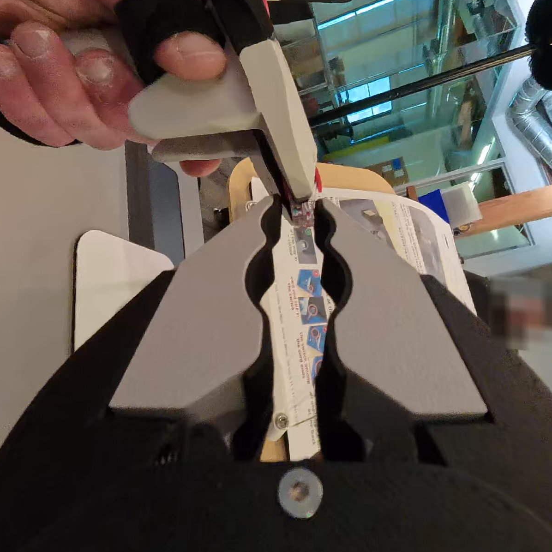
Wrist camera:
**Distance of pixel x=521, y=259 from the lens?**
approx. 3.499 m

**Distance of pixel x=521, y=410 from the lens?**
approx. 0.064 m

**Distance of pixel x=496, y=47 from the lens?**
approx. 2.870 m

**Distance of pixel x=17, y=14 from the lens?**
approx. 0.144 m

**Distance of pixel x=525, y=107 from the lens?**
approx. 3.037 m

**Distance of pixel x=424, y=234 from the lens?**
approx. 0.495 m

